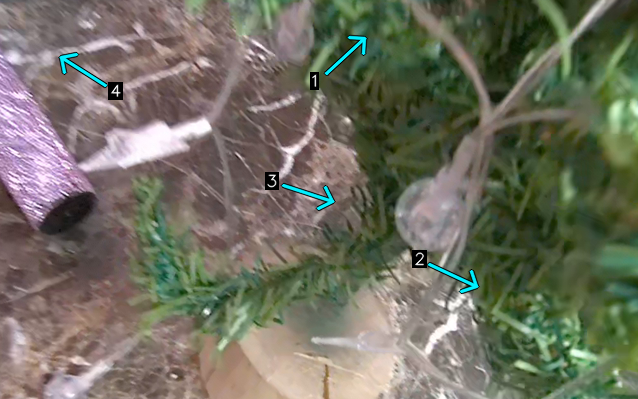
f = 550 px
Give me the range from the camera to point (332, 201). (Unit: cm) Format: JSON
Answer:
{"value_cm": 43.0}
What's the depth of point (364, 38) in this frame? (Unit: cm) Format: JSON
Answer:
{"value_cm": 14.9}
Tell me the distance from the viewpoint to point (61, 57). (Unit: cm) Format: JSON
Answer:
{"value_cm": 39.3}
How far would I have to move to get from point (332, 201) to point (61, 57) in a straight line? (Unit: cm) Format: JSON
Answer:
{"value_cm": 21.8}
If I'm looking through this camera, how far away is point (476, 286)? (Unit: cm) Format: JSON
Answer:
{"value_cm": 15.5}
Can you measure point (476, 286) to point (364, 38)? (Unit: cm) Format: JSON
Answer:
{"value_cm": 6.9}
